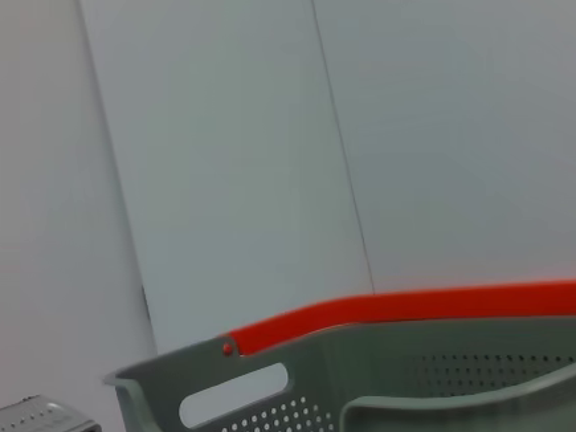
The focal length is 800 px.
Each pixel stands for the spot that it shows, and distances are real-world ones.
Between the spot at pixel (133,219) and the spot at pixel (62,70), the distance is 200 mm.
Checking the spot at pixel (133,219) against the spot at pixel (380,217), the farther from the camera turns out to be the spot at pixel (133,219).
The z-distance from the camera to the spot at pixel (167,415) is 623 mm.
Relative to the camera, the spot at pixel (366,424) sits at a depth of 356 mm.
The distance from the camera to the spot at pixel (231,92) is 838 mm.
